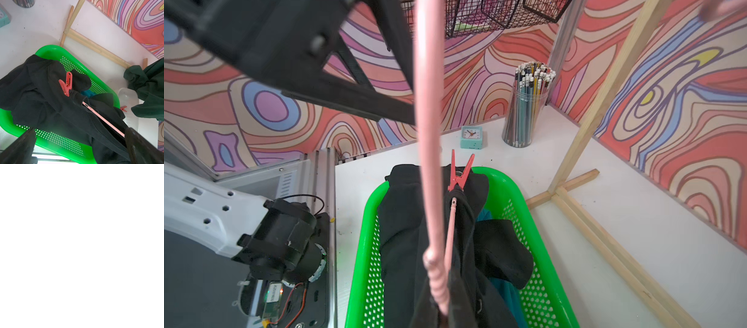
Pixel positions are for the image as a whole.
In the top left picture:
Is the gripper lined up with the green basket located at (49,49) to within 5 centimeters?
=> No.
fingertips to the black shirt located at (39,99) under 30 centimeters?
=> Yes.
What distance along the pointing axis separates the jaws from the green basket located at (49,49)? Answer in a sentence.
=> The forward offset of the green basket located at (49,49) from the gripper's fingertips along the tool axis is 240 millimeters.
